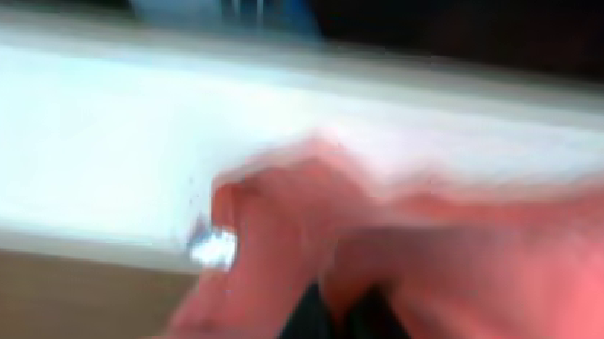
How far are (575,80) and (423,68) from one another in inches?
7.73

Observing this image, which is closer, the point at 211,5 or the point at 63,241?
the point at 211,5

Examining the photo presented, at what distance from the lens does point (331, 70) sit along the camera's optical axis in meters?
0.55

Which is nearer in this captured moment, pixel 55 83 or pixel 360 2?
pixel 360 2

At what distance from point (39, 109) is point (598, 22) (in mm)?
682

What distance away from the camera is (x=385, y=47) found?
545mm

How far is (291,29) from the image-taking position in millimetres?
543

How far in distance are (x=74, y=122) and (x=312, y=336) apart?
2.051 ft

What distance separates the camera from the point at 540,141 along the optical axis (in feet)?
1.86

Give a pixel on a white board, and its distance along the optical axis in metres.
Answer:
[92, 134], 0.628 metres

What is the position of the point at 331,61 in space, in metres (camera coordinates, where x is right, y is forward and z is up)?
(0.036, 0.541, 0.126)

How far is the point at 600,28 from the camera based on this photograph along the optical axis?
50.5 cm

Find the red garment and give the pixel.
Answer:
(571, 278)

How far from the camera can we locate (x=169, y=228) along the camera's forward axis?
73.4 cm

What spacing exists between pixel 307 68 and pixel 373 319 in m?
0.49

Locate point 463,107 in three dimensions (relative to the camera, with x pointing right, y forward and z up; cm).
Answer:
(19.9, 55.9, 7.5)

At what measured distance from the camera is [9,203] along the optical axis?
731 mm

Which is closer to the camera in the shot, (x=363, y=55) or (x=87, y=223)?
(x=363, y=55)

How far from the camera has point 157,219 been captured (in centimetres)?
72.4
